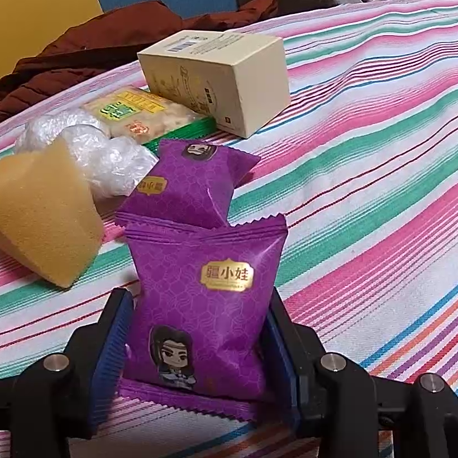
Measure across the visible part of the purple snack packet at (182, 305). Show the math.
Real span ≈ 4.0 cm
Edge pixels: (135, 305), (267, 307)
Span in the image = √((267 − 135)² + (307 − 305)²) = 132 px
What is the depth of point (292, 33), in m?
0.333
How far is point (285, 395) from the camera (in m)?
0.073
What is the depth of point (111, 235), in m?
0.174
